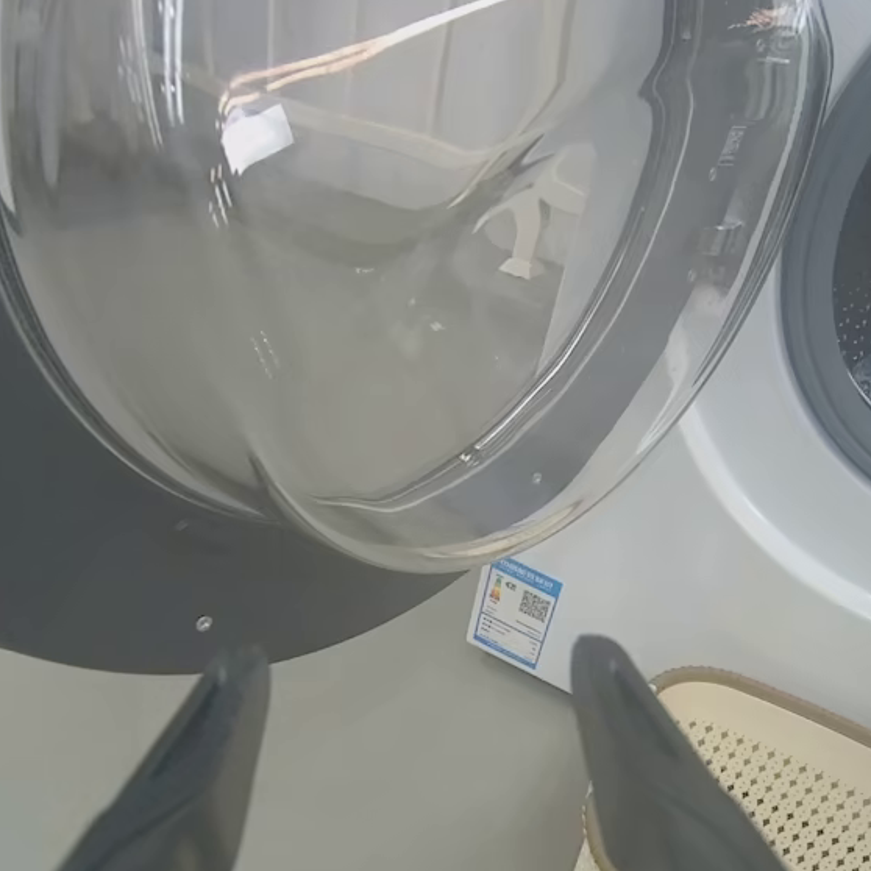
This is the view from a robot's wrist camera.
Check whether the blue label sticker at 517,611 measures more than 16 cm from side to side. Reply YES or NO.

NO

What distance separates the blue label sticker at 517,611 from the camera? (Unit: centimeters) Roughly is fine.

66 cm

